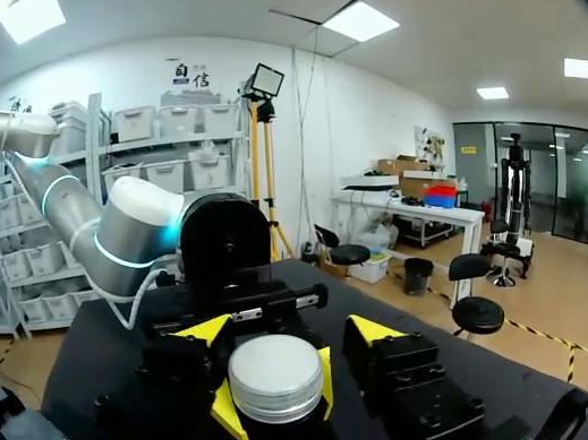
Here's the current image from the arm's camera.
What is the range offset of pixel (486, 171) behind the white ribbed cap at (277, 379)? 12.5 ft.
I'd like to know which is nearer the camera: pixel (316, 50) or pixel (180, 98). Pixel (180, 98).
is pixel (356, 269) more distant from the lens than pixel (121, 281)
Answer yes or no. Yes.
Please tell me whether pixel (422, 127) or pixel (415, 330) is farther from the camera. Pixel (422, 127).
